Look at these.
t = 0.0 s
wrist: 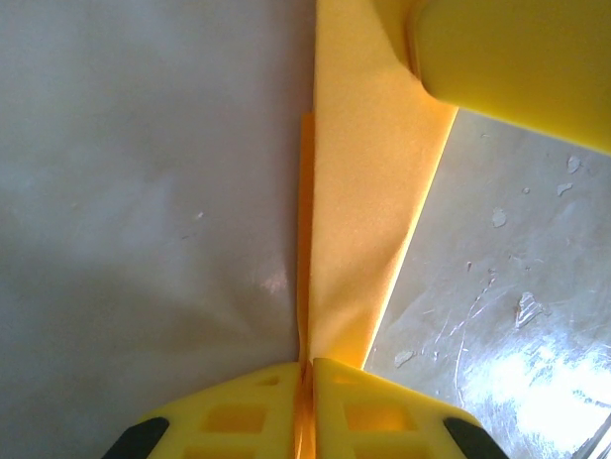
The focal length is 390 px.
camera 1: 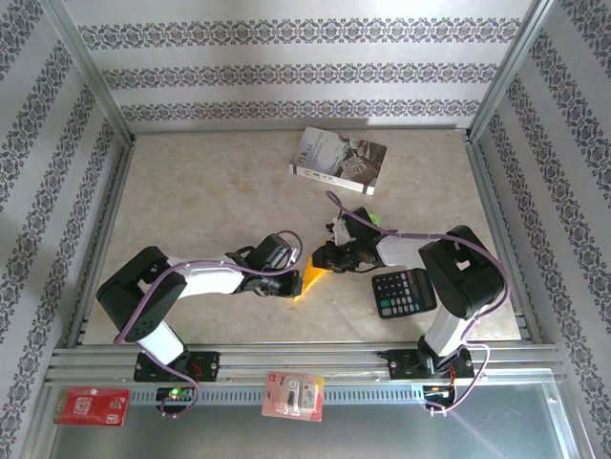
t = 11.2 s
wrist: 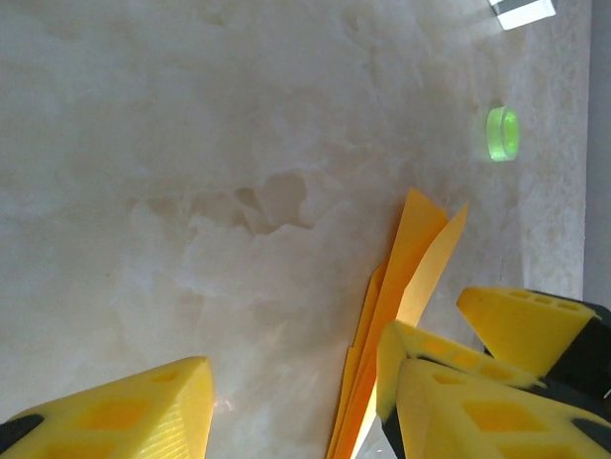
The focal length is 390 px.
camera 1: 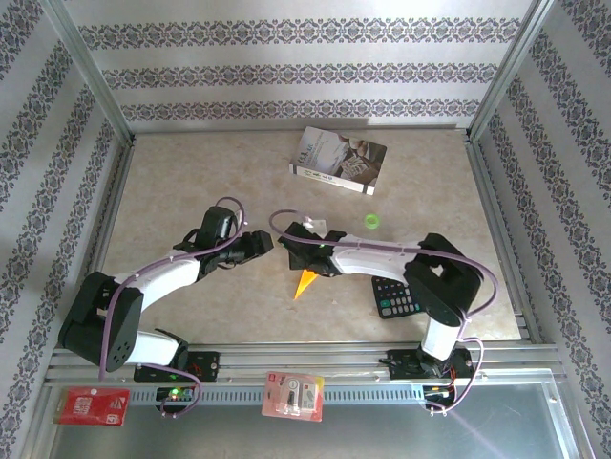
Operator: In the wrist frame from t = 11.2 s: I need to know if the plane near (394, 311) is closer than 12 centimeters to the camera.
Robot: No
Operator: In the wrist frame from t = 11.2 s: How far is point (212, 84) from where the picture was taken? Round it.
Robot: The depth is 15 centimeters.
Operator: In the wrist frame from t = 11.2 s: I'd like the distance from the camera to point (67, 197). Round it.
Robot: Its depth is about 12 centimeters.
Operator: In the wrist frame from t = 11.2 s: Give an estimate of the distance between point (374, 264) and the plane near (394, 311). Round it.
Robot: ~3 centimeters
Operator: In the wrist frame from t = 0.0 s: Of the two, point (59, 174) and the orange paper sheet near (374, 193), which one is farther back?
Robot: the orange paper sheet near (374, 193)
